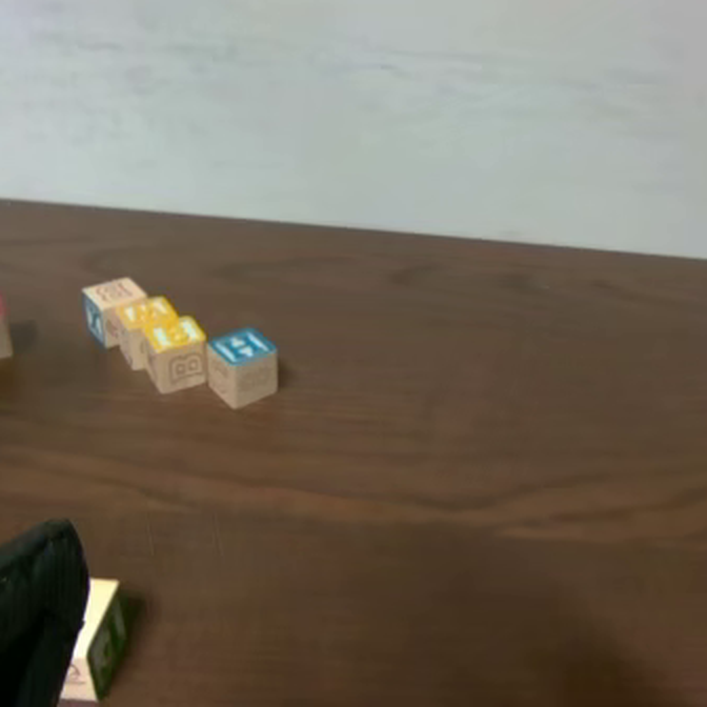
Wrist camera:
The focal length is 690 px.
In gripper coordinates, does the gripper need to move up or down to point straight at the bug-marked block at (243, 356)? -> down
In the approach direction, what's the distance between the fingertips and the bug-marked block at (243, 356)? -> 26.3 centimeters
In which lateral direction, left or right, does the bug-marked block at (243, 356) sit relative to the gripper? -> left
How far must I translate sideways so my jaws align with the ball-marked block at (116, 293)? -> 18.3 centimeters to the left
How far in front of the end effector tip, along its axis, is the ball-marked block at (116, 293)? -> 32.0 centimeters
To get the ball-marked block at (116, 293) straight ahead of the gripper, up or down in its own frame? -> down
